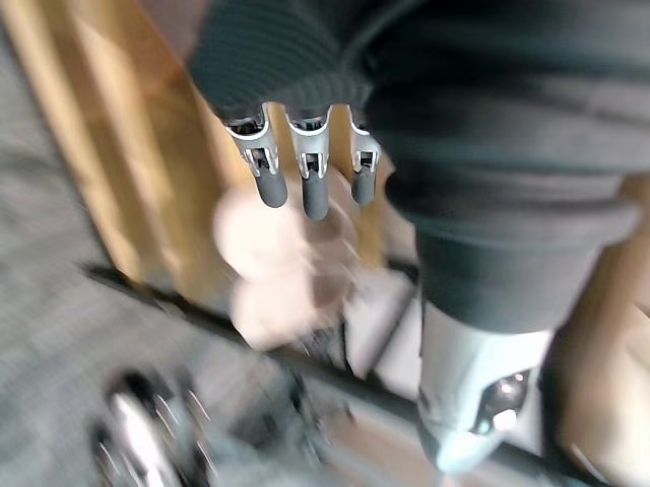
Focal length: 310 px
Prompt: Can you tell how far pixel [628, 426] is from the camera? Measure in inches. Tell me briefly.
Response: The distance between the lens and pixel [628, 426] is 8in.

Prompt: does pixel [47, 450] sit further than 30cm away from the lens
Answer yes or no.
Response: yes

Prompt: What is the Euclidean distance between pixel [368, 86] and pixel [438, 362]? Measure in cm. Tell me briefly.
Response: Measured point to point, pixel [368, 86] and pixel [438, 362] are 6cm apart.

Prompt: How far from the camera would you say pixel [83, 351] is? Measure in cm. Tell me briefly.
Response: Measured from the camera, pixel [83, 351] is 60cm away.

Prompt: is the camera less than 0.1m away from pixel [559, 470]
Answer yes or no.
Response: no

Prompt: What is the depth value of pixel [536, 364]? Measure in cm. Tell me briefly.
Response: Relative to the camera, pixel [536, 364] sits at a depth of 6cm.

